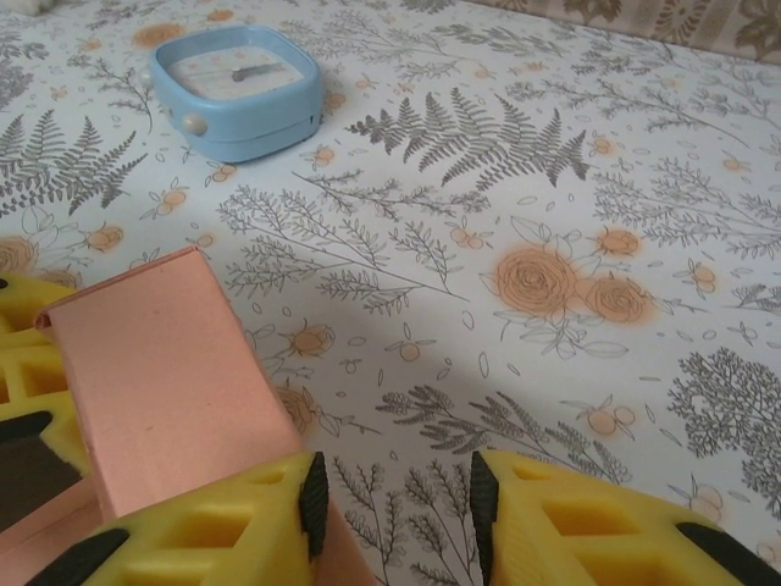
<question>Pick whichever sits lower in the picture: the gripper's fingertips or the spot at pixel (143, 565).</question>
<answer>The spot at pixel (143, 565)</answer>
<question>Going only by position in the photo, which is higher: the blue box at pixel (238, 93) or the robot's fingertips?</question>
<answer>The blue box at pixel (238, 93)</answer>
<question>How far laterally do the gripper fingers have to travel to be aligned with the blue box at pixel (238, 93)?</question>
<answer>Left by 94 mm</answer>
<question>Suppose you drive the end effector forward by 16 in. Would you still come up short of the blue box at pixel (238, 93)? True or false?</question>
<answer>False</answer>
